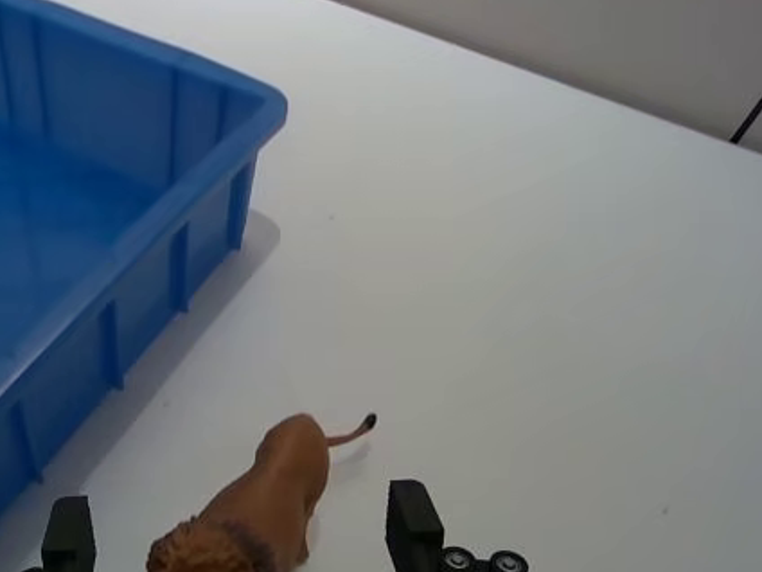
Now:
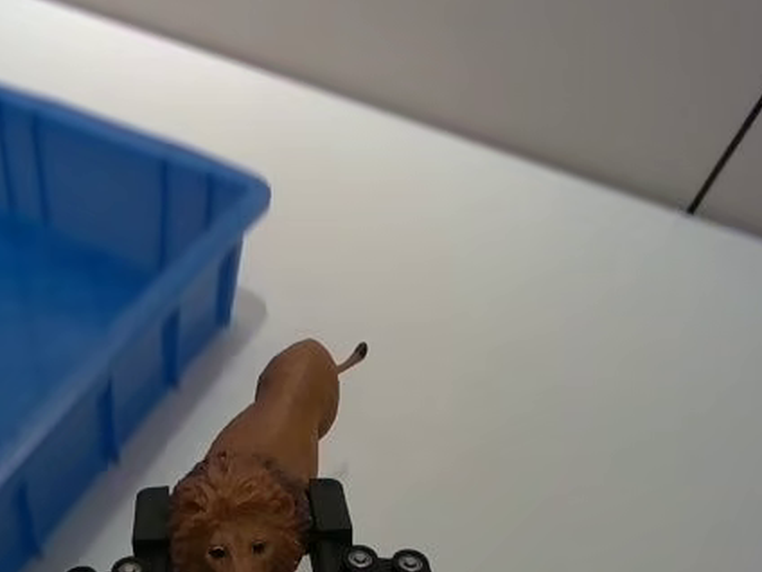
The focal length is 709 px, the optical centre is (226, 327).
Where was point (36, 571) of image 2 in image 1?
[38, 494]
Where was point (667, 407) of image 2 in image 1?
[695, 346]
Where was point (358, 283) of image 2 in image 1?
[376, 208]
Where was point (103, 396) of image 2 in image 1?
[105, 319]
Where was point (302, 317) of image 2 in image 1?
[318, 245]
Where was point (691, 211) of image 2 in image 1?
[733, 141]
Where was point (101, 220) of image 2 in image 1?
[106, 134]
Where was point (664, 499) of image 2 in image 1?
[686, 440]
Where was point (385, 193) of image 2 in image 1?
[408, 113]
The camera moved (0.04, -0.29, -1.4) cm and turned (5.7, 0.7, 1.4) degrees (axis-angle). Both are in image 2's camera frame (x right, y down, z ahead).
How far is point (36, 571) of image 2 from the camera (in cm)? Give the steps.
In image 1: (38, 494)
Lens distortion: small
Corrected for the turn = (38, 494) rotated by (-5.7, -0.7, -1.4) degrees = (28, 576)
Parallax in x = 28 − 36 = -8 px, too small to triangulate
Depth by eye ≈ 23.9 cm
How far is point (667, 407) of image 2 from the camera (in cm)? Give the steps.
In image 1: (695, 346)
Lens distortion: small
Corrected for the turn = (695, 346) rotated by (-5.7, -0.7, -1.4) degrees = (687, 405)
Parallax in x = 687 − 667 = 20 px
Pixels from centre = 687 − 226 = 461 px
Depth = (focal length × move right − pixels from centre × move ahead) ÷ parallax = (709 × 0.04 − 461 × (-1.4)) ÷ 20 = (28.36 − (-645.4)) ÷ 20 = 673.76 ÷ 20 = 33.7 cm
